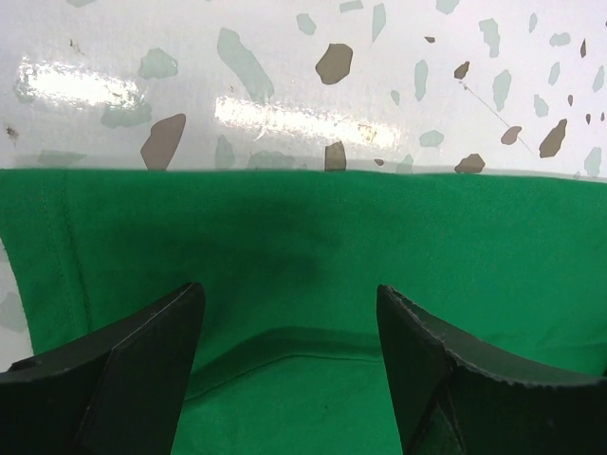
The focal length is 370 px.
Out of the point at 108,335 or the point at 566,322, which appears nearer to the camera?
the point at 108,335

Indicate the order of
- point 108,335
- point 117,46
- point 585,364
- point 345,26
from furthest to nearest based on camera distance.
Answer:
point 585,364 > point 345,26 > point 117,46 > point 108,335

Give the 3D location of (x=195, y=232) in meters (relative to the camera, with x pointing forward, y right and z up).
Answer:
(0.155, -0.048, -0.001)

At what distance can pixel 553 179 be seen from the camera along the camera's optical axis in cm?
21.2

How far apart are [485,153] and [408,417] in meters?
0.15

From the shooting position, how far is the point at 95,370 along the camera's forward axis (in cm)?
7.2

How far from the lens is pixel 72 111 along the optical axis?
133mm

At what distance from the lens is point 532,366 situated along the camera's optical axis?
72 mm

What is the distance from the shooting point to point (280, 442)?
7.90 inches

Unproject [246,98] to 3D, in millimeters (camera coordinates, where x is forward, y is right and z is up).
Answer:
(151, -26, 54)

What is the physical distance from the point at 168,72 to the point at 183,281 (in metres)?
0.09

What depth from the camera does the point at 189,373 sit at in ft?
0.42

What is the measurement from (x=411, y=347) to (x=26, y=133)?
14.8 centimetres

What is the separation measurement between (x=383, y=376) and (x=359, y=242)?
0.09m

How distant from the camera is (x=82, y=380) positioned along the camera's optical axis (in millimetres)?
67

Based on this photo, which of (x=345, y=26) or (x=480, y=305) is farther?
(x=480, y=305)

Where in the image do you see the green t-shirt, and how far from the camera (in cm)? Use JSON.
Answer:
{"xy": [313, 246], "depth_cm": 17.4}

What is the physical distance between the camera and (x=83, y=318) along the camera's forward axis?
0.15 metres
